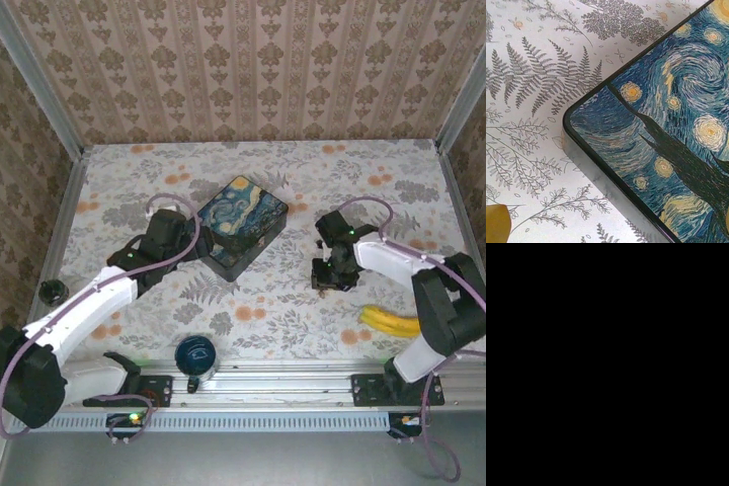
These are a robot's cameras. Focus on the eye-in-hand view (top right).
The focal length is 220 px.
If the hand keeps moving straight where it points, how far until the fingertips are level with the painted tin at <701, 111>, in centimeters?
10.5 centimeters.
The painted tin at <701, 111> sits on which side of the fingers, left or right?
Right.
